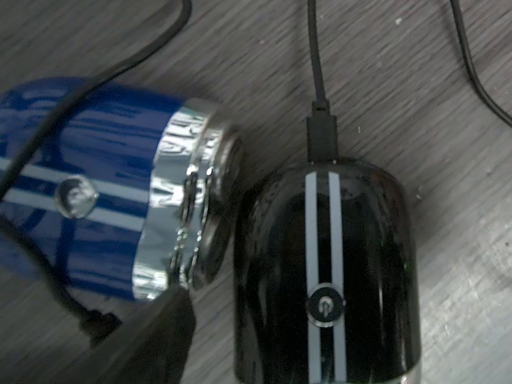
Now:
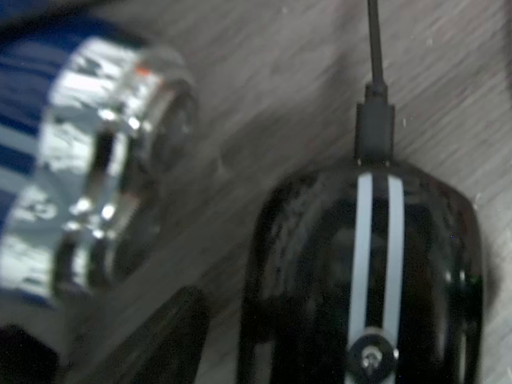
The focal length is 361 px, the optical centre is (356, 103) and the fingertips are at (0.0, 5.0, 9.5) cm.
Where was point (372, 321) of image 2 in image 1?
[323, 279]
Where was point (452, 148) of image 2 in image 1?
[399, 149]
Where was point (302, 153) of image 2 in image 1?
[278, 155]
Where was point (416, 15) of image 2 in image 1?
[368, 43]
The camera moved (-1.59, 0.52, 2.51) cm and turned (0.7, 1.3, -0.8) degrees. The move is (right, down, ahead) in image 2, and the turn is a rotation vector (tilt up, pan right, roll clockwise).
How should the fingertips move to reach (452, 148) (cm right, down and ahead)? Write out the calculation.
Same point in image 1: (399, 149)
Lens distortion: small
Corrected for the turn = (399, 149) rotated by (-0.7, -1.3, 0.8) degrees = (390, 154)
Disparity in x = 390 - 452 = -62 px
Pixels from centre = 390 - 356 = 34 px
Depth = (focal length · move right - pixels from centre · move ahead) / disparity = (361 · (-1.59) - 34 · 2.51) / (-62) = (-573.99 - 85.34) / (-62) = -659.33 / (-62) = 10.6 cm
Right of the camera = (x - centre x) · depth / focal length = (452 - 356) · 10.6 / 361 = 2.8 cm
Down from the camera = (y - centre y) · depth / focal length = (148 - 103) · 10.6 / 361 = 1.3 cm
Offset = (right, down, depth) - fingertips = (2.8, 1.3, 10.6) - (0.0, 5.0, 9.5) = (2.8, -3.7, 1.1) cm
Between the fingers? no
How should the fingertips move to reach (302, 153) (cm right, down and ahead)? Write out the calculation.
Same point in image 1: (278, 155)
Lens distortion: small
Corrected for the turn = (278, 155) rotated by (-0.7, -1.3, 0.8) degrees = (268, 159)
Disparity in x = 268 - 302 = -34 px
Pixels from centre = 268 - 356 = -88 px
Depth = (focal length · move right - pixels from centre · move ahead) / disparity = (361 · (-1.59) - (-88) · 2.51) / (-34) = (-573.99 - (-220.88)) / (-34) = -353.11 / (-34) = 10.4 cm
Right of the camera = (x - centre x) · depth / focal length = (302 - 356) · 10.4 / 361 = -1.6 cm
Down from the camera = (y - centre y) · depth / focal length = (153 - 103) · 10.4 / 361 = 1.4 cm
Offset = (right, down, depth) - fingertips = (-1.6, 1.4, 10.4) - (0.0, 5.0, 9.5) = (-1.6, -3.6, 0.9) cm
Between the fingers? no
